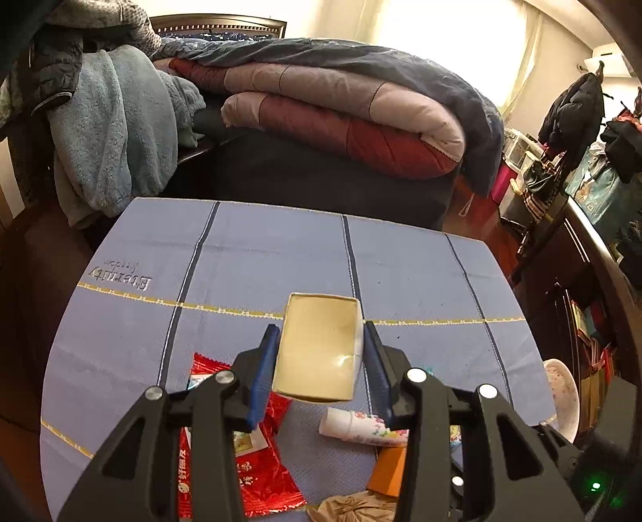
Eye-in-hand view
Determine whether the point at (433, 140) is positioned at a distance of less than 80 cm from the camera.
yes
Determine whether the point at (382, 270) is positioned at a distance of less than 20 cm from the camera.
no
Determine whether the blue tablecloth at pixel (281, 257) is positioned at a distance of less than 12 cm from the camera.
no
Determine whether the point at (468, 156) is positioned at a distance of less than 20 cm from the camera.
no
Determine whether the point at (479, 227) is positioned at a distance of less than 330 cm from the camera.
yes
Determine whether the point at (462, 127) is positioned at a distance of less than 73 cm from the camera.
yes
